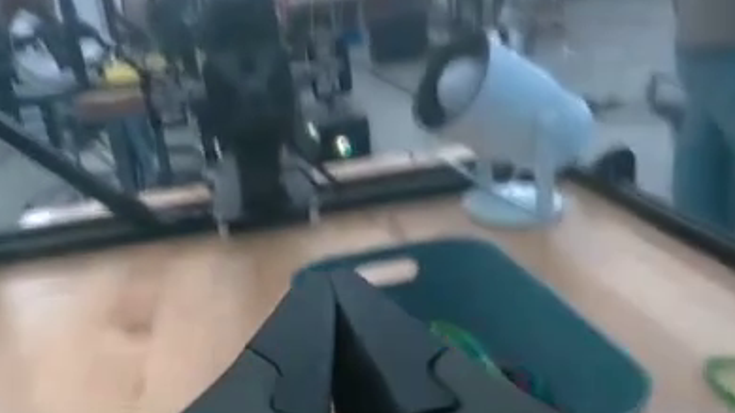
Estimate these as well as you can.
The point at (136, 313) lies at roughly fifty-four centimetres from the camera.
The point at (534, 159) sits sixty-five centimetres from the camera.
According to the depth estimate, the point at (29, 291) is sixty centimetres from the camera.
